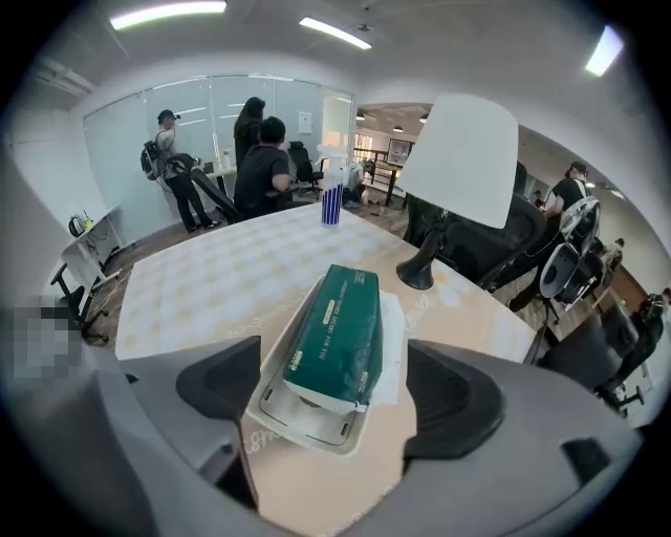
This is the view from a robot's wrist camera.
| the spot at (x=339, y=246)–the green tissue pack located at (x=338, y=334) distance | 12 inches |
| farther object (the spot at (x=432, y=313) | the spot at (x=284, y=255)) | the spot at (x=284, y=255) |
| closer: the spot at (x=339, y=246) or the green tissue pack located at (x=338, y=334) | the green tissue pack located at (x=338, y=334) |
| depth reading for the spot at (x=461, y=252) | 21 inches |
